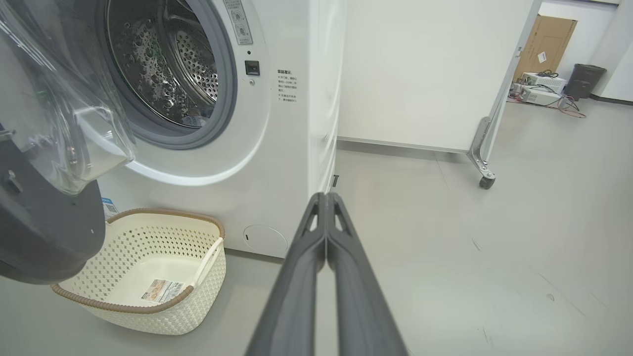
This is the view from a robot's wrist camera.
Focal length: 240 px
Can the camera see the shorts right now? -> no
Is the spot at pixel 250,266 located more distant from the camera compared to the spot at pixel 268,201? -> yes
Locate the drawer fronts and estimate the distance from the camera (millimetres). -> not in the image
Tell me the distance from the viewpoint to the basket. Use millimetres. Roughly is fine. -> 629 mm
